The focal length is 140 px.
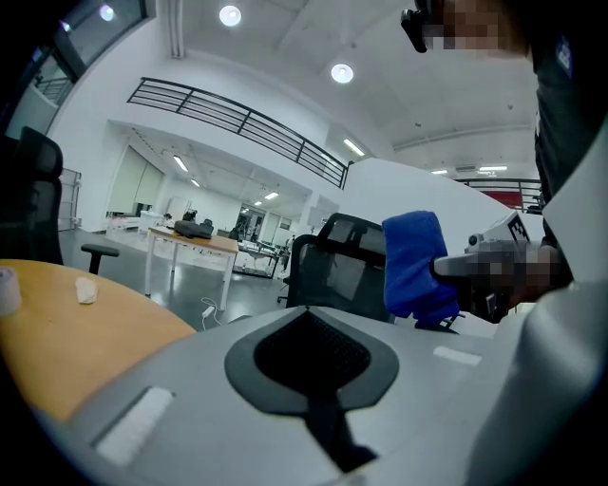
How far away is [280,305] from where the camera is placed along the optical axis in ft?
6.956

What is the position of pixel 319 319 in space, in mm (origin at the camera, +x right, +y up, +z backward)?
(9, -56, -92)

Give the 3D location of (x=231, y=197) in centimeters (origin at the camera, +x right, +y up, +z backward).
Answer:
(-298.3, 162.3, -518.1)

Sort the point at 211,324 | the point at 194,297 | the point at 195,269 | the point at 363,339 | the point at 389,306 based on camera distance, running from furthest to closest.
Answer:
1. the point at 195,269
2. the point at 194,297
3. the point at 211,324
4. the point at 389,306
5. the point at 363,339

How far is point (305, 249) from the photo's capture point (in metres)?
0.613

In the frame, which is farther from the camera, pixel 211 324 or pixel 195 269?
pixel 195 269

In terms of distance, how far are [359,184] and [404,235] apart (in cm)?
388.2

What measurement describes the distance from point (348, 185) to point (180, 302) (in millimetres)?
4383

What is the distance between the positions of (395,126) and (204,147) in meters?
5.911

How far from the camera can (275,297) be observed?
2.343m

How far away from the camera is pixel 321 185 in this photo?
11.981 feet

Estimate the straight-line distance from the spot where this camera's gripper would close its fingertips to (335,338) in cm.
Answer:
3.8

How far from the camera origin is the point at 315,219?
287.7 centimetres

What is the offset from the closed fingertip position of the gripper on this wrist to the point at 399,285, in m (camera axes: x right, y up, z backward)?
(0.107, -0.004, -0.045)

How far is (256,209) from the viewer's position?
527.0 cm

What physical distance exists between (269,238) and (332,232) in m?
4.819

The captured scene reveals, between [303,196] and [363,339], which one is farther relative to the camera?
[303,196]

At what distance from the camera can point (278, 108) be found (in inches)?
115.46

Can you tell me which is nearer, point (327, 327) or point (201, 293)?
point (327, 327)

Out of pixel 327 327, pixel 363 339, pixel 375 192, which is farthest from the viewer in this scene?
pixel 375 192

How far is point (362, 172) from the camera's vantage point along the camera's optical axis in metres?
3.558

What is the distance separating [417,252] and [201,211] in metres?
6.458

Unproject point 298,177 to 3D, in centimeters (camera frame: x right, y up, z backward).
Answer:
(-19.5, 150.5, -331.9)

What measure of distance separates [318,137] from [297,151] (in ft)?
3.089

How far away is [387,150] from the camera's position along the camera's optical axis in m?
4.830

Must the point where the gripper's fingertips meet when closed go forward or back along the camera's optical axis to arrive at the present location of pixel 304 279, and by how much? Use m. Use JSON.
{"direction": "forward", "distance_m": 0.468}

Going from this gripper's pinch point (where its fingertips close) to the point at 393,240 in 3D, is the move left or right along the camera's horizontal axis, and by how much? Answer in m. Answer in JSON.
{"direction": "right", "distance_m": 0.107}
